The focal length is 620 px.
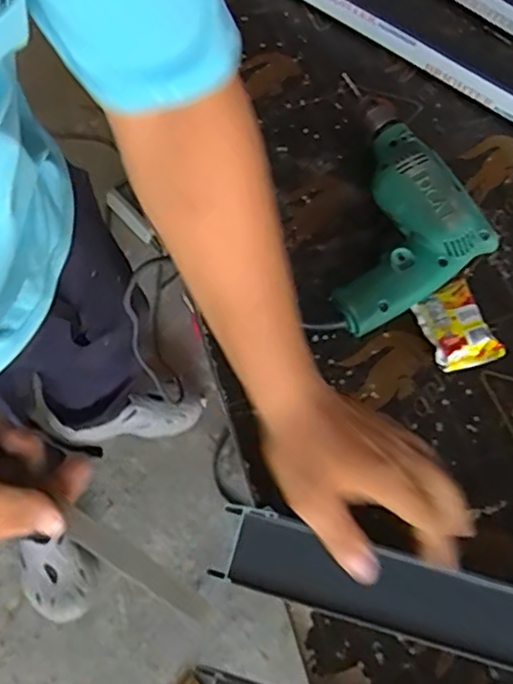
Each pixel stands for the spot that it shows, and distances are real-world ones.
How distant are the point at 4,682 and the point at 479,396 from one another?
995mm

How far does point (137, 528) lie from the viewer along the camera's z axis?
1222 millimetres

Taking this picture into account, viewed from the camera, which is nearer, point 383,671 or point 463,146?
point 383,671

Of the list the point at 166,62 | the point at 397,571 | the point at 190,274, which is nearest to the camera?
the point at 166,62

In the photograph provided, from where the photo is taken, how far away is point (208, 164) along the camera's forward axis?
33.4 cm

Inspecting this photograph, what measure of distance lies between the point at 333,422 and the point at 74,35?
261 millimetres

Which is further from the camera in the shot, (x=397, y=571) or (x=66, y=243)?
(x=66, y=243)

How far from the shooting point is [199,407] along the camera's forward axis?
1281 millimetres

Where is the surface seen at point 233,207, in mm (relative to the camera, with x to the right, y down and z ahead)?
(-13, -79, 345)

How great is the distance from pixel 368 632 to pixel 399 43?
0.55m

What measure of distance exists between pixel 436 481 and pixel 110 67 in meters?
0.32

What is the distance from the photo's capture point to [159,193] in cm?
35.1

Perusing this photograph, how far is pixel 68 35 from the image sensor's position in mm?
286

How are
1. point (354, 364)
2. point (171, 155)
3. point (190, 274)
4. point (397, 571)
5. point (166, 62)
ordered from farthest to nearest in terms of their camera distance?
point (354, 364)
point (397, 571)
point (190, 274)
point (171, 155)
point (166, 62)

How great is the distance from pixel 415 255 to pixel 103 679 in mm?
959

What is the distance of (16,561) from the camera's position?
46.52 inches

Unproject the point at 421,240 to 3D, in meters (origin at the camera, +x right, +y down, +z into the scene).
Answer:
(0.145, -0.092, 0.526)

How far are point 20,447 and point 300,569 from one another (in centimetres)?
20.6

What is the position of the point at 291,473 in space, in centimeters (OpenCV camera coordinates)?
(2.2, 7.5, 38.9)

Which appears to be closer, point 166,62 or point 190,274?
point 166,62

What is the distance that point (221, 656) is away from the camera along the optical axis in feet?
3.74

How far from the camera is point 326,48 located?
2.145 feet

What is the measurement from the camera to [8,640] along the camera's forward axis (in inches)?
45.34
